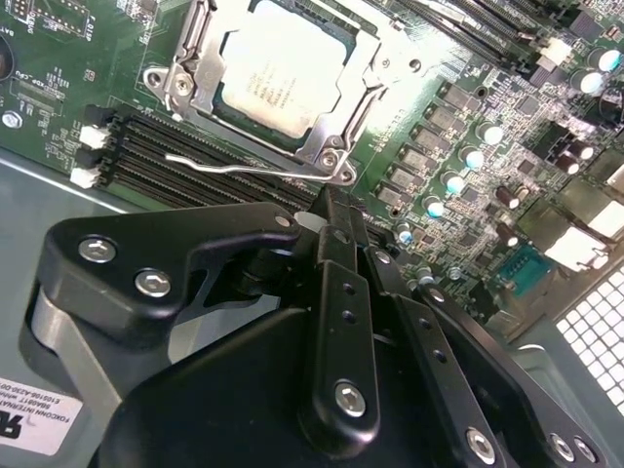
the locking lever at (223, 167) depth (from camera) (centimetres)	17.9
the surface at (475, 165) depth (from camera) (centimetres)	17.2
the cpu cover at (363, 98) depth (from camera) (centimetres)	16.2
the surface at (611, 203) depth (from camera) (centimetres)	16.0
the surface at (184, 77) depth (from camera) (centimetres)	15.7
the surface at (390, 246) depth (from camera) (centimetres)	19.2
